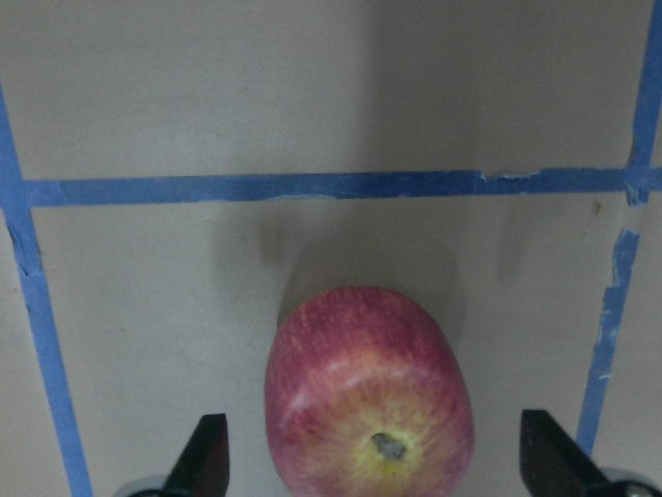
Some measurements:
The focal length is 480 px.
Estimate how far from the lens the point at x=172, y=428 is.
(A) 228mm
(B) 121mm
A

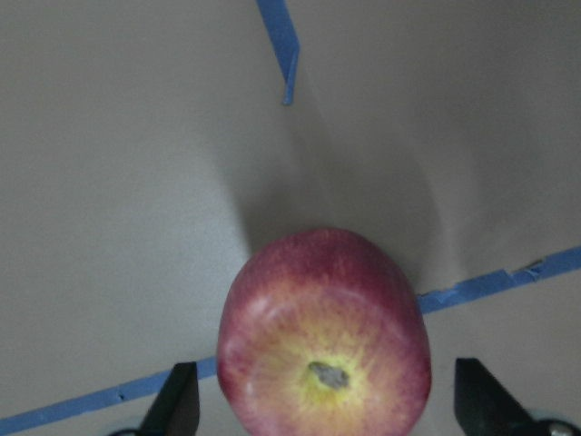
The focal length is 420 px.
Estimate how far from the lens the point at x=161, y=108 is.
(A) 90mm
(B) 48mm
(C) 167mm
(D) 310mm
C

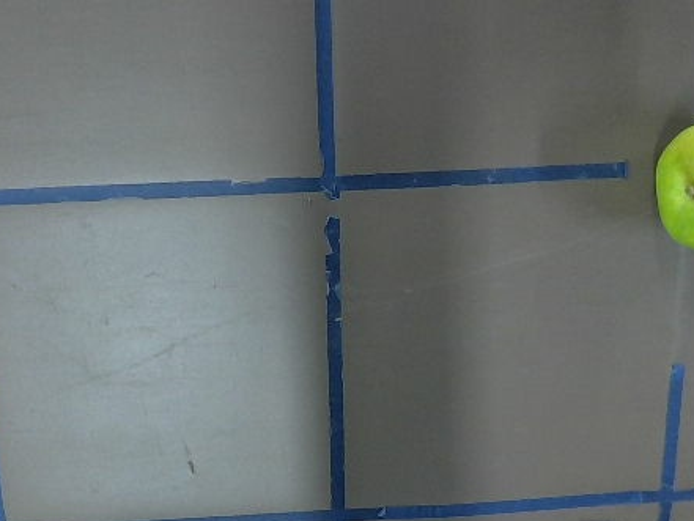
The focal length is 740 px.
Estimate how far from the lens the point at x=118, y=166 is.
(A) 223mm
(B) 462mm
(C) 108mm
B

